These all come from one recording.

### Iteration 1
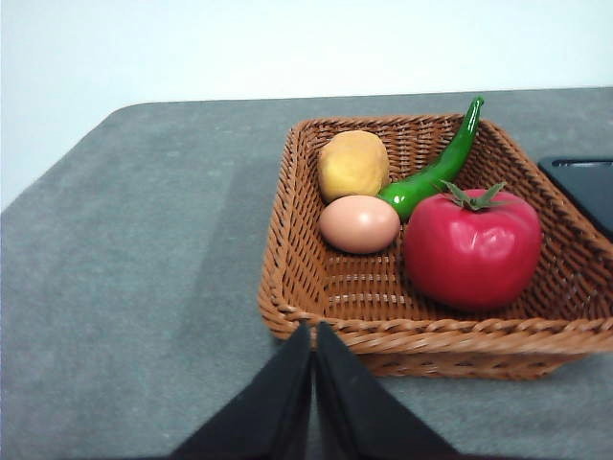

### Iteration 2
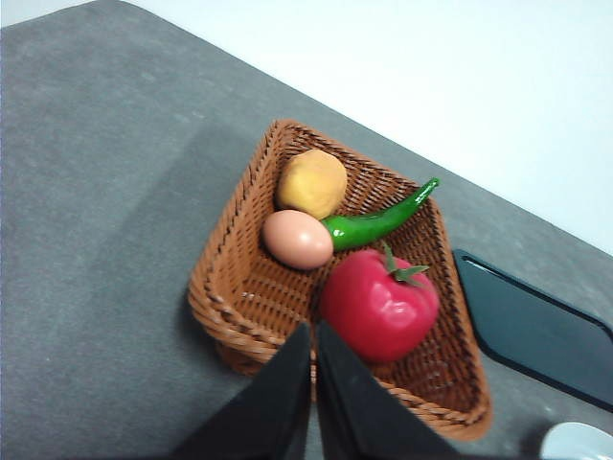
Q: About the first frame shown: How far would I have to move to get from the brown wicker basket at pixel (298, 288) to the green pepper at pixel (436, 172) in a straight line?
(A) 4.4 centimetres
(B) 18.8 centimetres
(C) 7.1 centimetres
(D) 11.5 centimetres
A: B

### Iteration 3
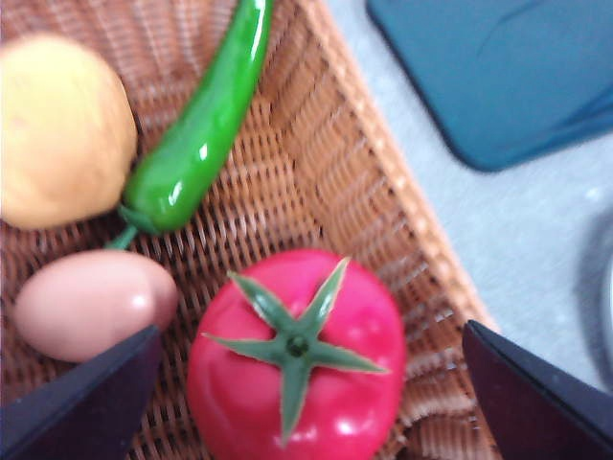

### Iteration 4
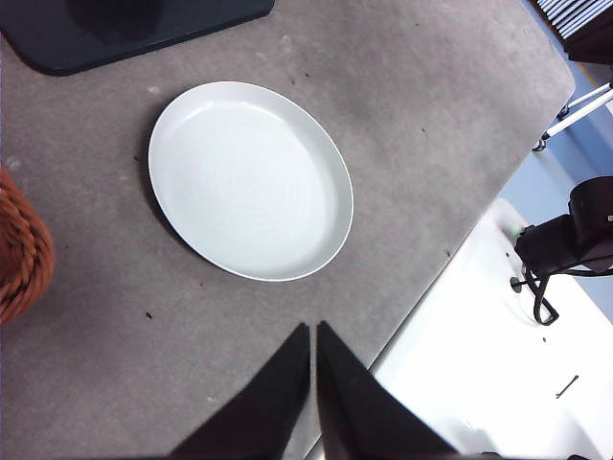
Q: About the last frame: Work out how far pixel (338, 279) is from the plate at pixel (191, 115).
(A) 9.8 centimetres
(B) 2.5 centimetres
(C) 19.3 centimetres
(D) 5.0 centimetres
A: C
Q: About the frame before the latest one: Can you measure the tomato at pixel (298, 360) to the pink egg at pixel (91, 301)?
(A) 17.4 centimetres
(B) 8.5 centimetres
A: B
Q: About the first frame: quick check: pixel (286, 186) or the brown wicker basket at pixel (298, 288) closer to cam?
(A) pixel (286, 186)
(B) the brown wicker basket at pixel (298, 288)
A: B
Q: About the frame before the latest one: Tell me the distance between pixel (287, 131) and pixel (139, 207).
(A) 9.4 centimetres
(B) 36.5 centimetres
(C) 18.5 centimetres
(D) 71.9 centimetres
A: A
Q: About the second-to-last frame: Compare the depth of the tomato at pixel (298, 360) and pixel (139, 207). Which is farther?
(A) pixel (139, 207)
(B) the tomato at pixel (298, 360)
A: A
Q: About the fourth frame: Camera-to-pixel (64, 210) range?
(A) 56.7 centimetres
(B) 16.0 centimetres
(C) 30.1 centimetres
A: C
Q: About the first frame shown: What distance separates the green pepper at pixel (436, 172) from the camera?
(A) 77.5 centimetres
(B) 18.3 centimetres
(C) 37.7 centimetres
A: C
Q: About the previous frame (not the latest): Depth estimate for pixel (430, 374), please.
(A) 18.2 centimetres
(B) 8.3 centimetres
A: A
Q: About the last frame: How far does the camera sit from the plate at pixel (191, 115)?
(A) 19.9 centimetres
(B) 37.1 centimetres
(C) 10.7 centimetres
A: B
